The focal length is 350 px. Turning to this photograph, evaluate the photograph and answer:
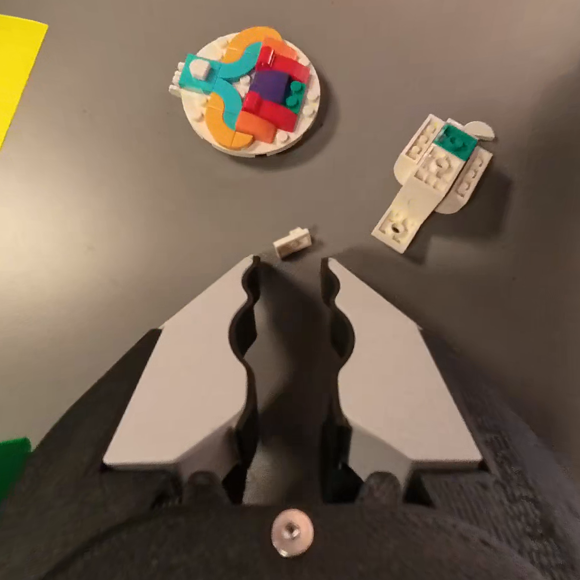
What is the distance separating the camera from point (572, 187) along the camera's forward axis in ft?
0.541

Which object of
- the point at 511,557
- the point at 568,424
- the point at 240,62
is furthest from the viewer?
the point at 240,62

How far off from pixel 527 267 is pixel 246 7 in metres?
0.192

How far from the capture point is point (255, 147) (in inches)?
6.18

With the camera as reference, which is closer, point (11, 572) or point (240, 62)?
point (11, 572)

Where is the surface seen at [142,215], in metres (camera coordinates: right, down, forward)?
(-0.067, -0.034, 0.160)

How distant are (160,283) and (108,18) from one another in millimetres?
144

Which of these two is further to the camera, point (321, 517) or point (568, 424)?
point (568, 424)

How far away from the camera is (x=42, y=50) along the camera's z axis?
177 mm

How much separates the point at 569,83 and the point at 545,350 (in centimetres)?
13.9

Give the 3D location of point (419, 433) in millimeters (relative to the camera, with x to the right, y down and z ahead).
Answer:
(26, 28, 67)

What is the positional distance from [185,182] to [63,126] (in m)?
0.065

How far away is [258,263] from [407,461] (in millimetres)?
103

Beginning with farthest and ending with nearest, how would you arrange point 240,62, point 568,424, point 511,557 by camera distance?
point 240,62
point 568,424
point 511,557

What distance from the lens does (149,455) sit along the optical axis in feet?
0.209

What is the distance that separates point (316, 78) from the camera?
16.5 centimetres

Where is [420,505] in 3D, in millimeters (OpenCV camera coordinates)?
(24, 40, 63)

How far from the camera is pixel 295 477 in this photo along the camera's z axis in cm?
13.7

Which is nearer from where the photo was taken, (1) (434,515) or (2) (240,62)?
(1) (434,515)

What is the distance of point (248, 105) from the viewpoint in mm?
151

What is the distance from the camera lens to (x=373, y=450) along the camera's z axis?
0.067 m

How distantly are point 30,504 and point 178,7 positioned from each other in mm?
223

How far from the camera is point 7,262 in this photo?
154 mm
